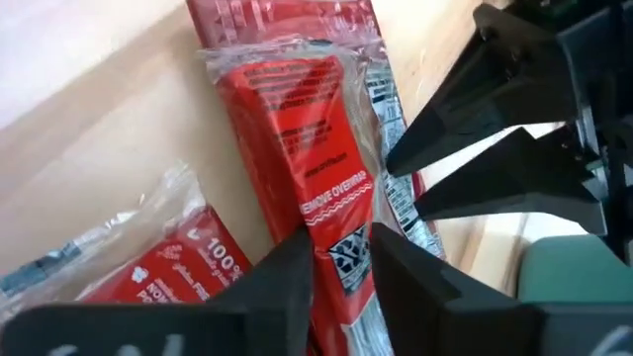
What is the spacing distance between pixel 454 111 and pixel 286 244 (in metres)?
0.083

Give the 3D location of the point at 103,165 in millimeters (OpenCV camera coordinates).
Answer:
(-66, -4, 100)

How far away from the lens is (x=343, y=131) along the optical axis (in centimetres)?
11.4

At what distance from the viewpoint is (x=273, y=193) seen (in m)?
0.102

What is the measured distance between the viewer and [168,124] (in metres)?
0.113

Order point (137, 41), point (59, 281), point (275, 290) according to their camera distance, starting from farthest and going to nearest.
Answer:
point (137, 41), point (59, 281), point (275, 290)

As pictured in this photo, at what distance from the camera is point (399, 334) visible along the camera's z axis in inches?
3.14

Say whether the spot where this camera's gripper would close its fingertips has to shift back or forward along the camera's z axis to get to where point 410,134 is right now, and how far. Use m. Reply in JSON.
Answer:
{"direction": "forward", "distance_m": 0.021}

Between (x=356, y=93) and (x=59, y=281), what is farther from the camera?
(x=356, y=93)

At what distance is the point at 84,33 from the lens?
103 millimetres

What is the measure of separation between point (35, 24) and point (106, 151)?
0.139ft

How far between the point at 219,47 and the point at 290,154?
0.127 ft

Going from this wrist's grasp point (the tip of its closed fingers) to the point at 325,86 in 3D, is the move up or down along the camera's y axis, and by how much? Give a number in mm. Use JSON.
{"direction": "up", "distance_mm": 50}

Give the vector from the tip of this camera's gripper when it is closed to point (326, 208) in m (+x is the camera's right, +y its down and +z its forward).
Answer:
(-0.006, -0.009, -0.006)

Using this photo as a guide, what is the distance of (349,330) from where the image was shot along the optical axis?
0.109 metres

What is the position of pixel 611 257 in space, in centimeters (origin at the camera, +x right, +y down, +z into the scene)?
(19.3, 5.1, 20.6)

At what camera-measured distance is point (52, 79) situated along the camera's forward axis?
9.7 cm

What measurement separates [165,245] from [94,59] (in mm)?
65

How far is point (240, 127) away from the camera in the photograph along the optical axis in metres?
0.100

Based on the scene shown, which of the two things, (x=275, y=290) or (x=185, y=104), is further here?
(x=185, y=104)

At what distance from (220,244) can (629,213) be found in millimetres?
161

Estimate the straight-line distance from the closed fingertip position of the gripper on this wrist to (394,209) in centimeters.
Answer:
3.6

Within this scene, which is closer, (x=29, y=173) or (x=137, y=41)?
(x=29, y=173)

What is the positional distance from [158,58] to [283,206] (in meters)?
0.070

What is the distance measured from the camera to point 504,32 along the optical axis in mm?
104

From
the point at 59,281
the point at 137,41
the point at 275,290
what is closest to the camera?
the point at 275,290

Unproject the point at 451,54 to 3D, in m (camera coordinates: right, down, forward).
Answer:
(0.102, -0.092, 0.235)
